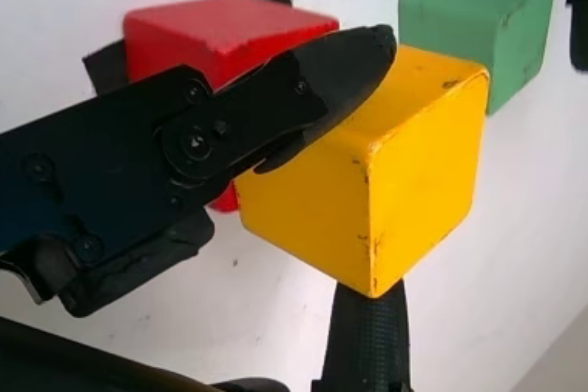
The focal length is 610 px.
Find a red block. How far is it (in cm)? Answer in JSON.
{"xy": [218, 28], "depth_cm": 16.1}
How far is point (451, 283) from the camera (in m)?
0.482
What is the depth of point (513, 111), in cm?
41.4
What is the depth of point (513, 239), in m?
0.547
